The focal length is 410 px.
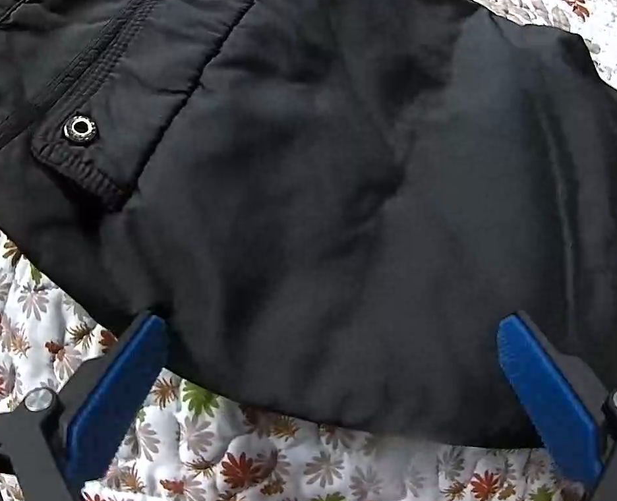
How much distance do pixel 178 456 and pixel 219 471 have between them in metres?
0.016

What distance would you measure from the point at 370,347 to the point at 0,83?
6.65 inches

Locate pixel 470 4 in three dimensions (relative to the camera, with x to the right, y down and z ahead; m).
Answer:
(0.096, -0.144, 0.194)

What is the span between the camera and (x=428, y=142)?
0.158 metres

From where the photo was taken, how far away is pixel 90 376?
0.260ft

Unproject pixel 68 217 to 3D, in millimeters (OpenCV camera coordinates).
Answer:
(-80, -9, 118)

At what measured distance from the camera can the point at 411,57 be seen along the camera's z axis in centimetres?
17.0

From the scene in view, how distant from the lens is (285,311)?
128 millimetres

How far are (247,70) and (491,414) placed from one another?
0.158m

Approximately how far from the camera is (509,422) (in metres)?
0.131

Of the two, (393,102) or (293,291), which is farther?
(393,102)

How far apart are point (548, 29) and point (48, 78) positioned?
27.8 centimetres

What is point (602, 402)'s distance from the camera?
0.065 meters

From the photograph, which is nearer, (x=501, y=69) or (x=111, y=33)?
(x=111, y=33)

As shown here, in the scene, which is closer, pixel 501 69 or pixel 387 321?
pixel 387 321

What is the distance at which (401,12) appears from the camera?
0.174m

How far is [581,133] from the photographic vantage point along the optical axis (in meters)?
0.164

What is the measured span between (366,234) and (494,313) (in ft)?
0.181

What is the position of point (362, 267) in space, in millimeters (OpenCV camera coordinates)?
(18, 6, 136)

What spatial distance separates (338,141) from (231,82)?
46 millimetres

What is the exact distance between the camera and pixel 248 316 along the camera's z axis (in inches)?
4.95
